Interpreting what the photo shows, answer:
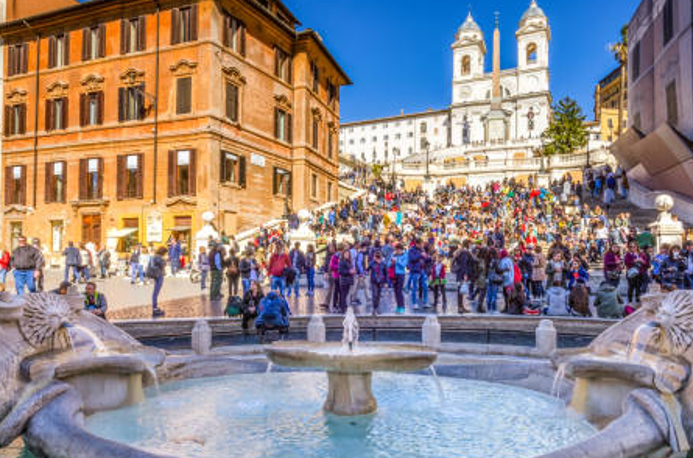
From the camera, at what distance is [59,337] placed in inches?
191

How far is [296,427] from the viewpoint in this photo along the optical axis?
458 centimetres

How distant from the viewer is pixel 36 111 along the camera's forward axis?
104 feet

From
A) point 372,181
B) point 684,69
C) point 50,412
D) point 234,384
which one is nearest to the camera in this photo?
point 50,412

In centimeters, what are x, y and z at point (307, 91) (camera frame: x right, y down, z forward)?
(-244, -878, 3415)

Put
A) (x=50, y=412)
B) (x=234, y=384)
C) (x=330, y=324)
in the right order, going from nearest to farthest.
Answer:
(x=50, y=412)
(x=234, y=384)
(x=330, y=324)

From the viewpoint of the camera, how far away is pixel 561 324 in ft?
28.6

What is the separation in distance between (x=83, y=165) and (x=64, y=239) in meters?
4.20

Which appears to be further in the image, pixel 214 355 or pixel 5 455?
pixel 214 355

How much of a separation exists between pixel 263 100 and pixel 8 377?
28.3m

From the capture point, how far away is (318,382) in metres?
6.44

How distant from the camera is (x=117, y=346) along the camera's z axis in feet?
18.1

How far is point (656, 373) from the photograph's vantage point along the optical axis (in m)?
3.87

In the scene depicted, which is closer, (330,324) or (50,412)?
(50,412)

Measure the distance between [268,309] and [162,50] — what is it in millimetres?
23815

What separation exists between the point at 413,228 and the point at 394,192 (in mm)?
13657

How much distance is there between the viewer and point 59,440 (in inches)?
131

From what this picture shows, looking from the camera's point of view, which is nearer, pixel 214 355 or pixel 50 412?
pixel 50 412

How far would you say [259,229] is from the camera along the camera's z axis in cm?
2581

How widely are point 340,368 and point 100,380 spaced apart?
2.37 metres

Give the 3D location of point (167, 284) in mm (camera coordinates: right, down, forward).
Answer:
(-6427, 2017, 19066)

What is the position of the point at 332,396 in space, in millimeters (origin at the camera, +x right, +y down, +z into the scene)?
(-131, 1617, 4975)

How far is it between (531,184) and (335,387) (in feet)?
120
